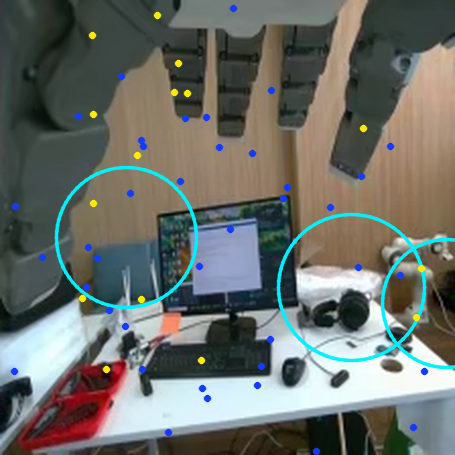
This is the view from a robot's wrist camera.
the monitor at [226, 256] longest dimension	53.1cm.
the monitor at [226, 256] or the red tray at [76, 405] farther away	The monitor.
